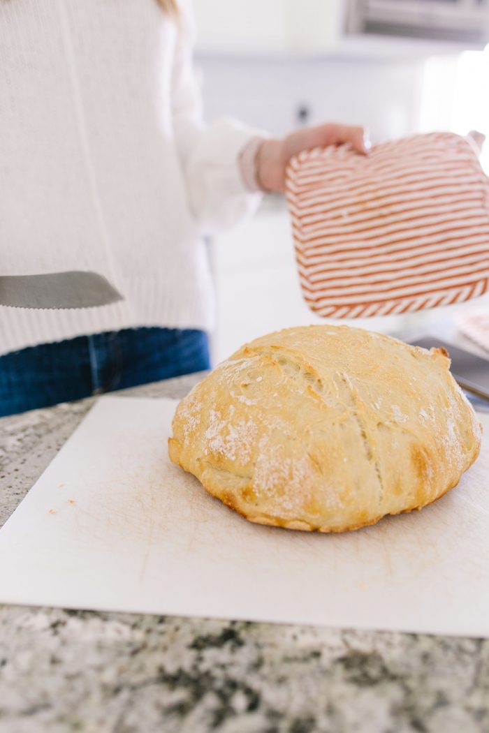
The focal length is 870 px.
Input: Please, the length of the crusty bread loaf located at (327, 428)? Use a full sentence.
Output: The true length of the crusty bread loaf located at (327, 428), not its pixel size, is 22 cm.
Input: Estimate the distance between the camera and the crusty bread loaf located at (327, 428). Use a full sentence.
Output: The distance from the camera to the crusty bread loaf located at (327, 428) is 61 cm.
